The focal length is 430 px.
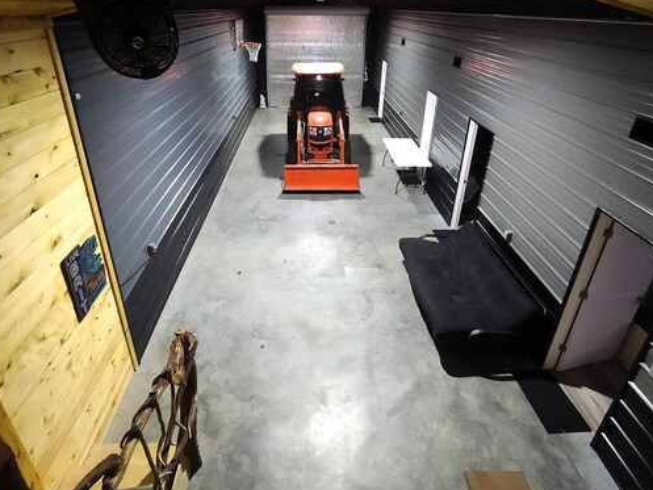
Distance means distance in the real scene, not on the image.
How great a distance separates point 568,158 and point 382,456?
3.24 m

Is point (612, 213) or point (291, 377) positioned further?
point (291, 377)

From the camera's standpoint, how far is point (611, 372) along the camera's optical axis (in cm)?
456

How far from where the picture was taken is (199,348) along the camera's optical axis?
15.6ft

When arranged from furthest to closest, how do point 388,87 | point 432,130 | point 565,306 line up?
1. point 388,87
2. point 432,130
3. point 565,306

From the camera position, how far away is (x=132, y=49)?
2.92 meters

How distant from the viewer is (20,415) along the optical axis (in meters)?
2.74

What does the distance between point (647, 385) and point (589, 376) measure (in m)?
1.39

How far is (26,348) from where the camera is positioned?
2825 mm

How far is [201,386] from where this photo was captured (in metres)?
4.32

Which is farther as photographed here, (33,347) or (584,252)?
(584,252)

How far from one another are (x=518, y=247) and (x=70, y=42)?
16.2 feet

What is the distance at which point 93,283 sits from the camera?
12.0 feet

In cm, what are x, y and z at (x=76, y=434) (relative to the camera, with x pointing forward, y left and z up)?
(340, 201, -152)

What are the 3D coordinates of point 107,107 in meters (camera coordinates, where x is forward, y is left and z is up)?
(3.98, 2.05, 1.29)

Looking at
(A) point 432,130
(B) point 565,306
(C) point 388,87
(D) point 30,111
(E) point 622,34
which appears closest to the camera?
(D) point 30,111

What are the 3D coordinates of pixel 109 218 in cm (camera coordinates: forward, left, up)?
(402, 205, 25)

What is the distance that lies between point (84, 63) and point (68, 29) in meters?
0.29

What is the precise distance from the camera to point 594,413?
406 cm

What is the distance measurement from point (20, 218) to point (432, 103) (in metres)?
7.39

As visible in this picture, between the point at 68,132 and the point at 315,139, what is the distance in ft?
20.0

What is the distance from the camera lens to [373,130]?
40.9ft

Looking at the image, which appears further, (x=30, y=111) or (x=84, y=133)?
(x=84, y=133)
